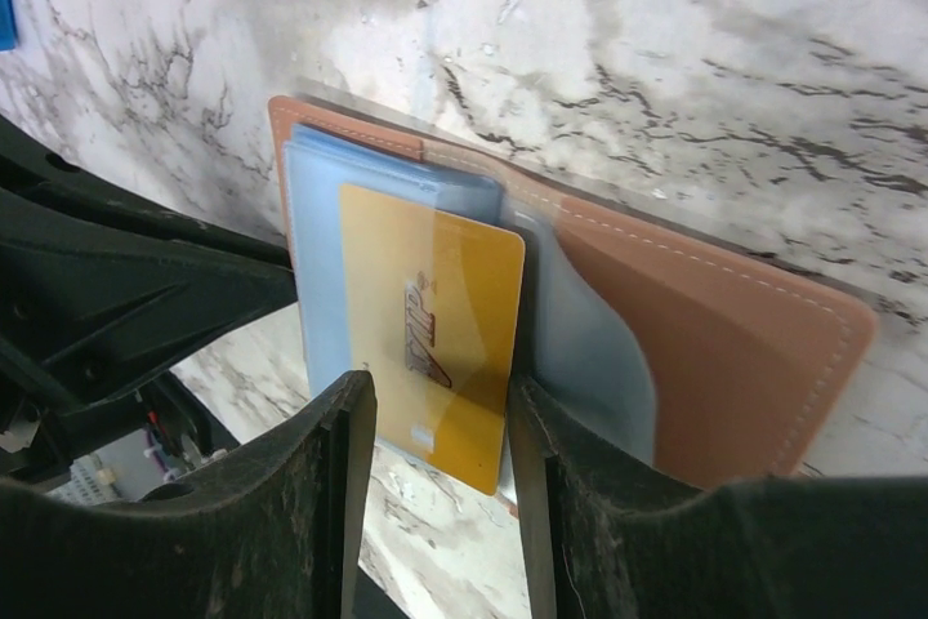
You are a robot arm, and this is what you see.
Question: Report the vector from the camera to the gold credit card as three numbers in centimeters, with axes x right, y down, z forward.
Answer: -0.6, -1.2, 14.0

